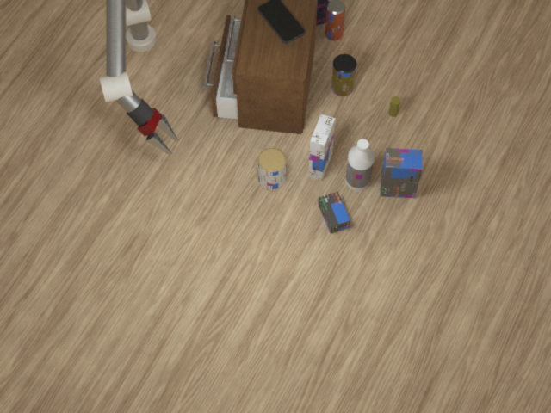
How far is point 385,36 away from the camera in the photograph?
299.1 centimetres

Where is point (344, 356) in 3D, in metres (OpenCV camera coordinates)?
(0.174, 0.377, 2.536)

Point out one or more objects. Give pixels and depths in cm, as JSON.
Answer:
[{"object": "cylinder", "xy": [394, 106], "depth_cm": 281.4}, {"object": "can", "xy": [335, 20], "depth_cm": 289.2}]

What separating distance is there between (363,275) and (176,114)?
0.714 m

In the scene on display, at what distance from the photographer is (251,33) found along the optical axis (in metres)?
2.672

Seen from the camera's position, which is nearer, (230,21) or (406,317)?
(406,317)

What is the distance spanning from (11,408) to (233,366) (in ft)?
1.812

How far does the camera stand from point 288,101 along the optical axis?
269.4cm

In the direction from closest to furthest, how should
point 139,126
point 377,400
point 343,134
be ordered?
point 377,400
point 139,126
point 343,134

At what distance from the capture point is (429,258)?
8.727 ft

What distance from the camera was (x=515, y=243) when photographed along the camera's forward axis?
105.51 inches

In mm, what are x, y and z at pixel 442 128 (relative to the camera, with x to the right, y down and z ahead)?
(471, -219, 2844)

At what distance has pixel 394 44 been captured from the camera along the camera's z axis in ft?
9.772

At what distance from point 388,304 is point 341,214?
268mm

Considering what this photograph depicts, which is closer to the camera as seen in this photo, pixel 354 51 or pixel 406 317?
pixel 406 317

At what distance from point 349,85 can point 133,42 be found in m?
0.643

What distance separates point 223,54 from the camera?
2.814m

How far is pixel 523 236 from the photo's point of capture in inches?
105.87
